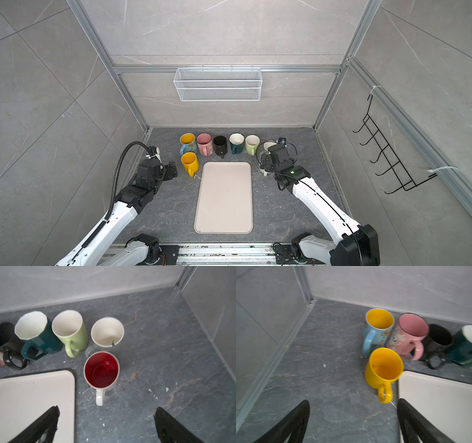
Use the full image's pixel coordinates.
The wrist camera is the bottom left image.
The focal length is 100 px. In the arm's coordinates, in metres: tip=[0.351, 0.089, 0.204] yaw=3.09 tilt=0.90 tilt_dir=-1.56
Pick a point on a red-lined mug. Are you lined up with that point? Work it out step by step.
Red-lined mug: pixel (101, 371)
Where the gripper would land if lowered vertically: (110, 406)
Offset right in the image ≈ -0.026 m
Offset up in the image ≈ 0.090 m
Image right, in the arm's axes = (cos(yaw), sin(yaw)) = (cos(3.09), sin(3.09)) = (-0.999, 0.052)
Image up, in the arm's axes = (-sin(yaw), cos(yaw)) = (-0.052, -0.999)
Move = offset right × image right + offset up × image up = -0.026 × (-0.999, 0.052) + 0.090 × (-0.052, -0.999) = (0.021, -0.091) m
Target = tip + move = (0.351, 0.089) + (0.021, -0.091) = (0.372, -0.002) m
Length of the move = √(0.021² + (-0.091)²) = 0.093 m
Lined up (within 0.02 m)? 0.093 ≥ 0.02, so no
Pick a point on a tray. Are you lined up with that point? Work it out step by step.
Tray: pixel (24, 403)
Where the gripper would land if lowered vertically: (110, 406)
Offset right in the image ≈ -0.250 m
Offset up in the image ≈ 0.006 m
Image right, in the arm's axes = (cos(yaw), sin(yaw)) = (cos(3.09), sin(3.09)) = (-0.999, 0.052)
Image up, in the arm's axes = (-sin(yaw), cos(yaw)) = (-0.052, -0.999)
Move = offset right × image right + offset up × image up = -0.250 × (-0.999, 0.052) + 0.006 × (-0.052, -0.999) = (0.249, -0.019) m
Target = tip + move = (0.351, 0.089) + (0.249, -0.019) = (0.600, 0.070) m
Length of the move = √(0.249² + (-0.019)²) = 0.250 m
Lined up (within 0.02 m)? 0.250 ≥ 0.02, so no
